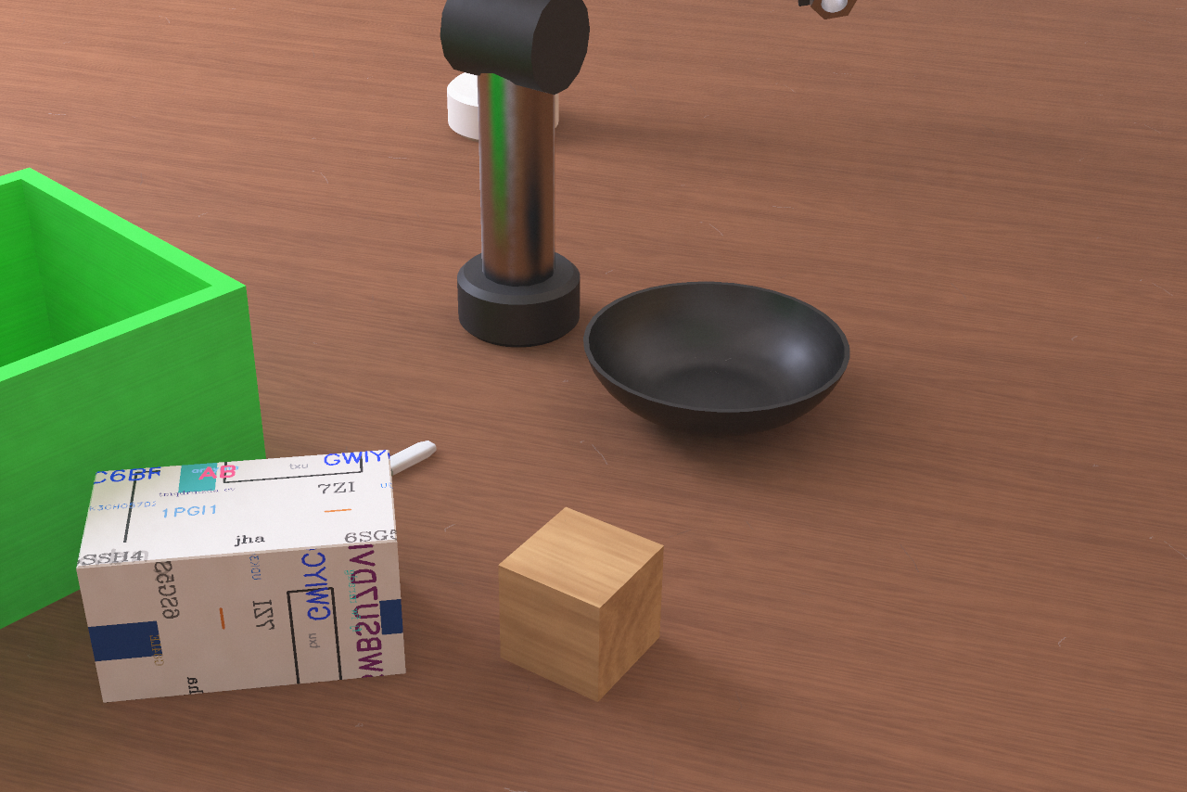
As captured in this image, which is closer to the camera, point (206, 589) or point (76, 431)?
point (206, 589)

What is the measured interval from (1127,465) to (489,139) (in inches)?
15.49

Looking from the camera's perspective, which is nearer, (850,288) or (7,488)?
(7,488)

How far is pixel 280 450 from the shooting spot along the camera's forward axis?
32.35 inches

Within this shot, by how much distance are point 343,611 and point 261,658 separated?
42 millimetres

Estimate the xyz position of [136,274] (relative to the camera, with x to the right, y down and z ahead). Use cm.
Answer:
(-23.1, -6.1, 77.5)

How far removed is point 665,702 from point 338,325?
0.382 metres

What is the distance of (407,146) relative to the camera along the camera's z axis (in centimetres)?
118.7

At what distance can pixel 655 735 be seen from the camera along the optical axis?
25.23 inches

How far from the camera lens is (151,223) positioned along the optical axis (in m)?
1.062

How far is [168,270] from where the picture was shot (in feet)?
2.458

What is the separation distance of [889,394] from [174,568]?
0.432 m

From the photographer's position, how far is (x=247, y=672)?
0.656 meters

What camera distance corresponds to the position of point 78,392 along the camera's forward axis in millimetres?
677

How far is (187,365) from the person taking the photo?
71.7 cm

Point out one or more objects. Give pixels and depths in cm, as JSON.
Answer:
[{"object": "box", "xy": [242, 575], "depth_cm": 63.0}, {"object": "bowl", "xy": [716, 356], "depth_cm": 90.3}]

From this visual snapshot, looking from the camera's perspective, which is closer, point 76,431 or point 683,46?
point 76,431

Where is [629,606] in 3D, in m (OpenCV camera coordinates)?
(0.015, 0.090, 0.656)
